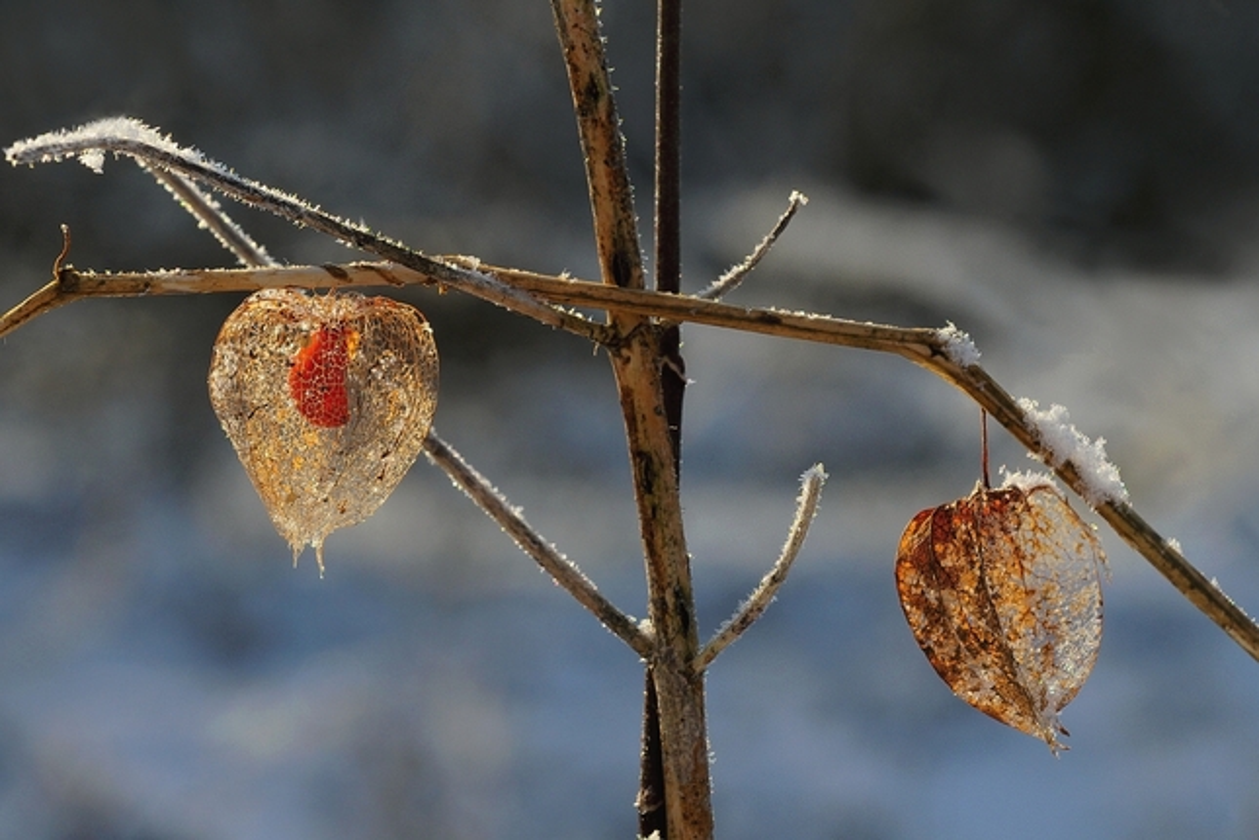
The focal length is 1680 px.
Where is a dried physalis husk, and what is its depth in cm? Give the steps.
Pixel: (324, 403)
Endpoints: (321, 573), (326, 295)
Size in the image = √((326 - 321)² + (573 - 295)²) = 278 px
Real size ≈ 4.6 cm
Depth = focal length × real size / size in the image = 1680 × 4.6 / 278 = 27.8 cm
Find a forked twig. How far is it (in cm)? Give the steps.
Pixel: (434, 444)
Endpoints: (141, 163), (645, 649)
Size in the image = √((645 - 141)² + (649 - 163)²) = 700 px
Real size ≈ 12.5 cm
Depth = focal length × real size / size in the image = 1680 × 12.5 / 700 = 30.0 cm
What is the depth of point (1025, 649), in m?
0.27
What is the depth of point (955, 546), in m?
0.27
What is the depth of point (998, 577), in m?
0.27
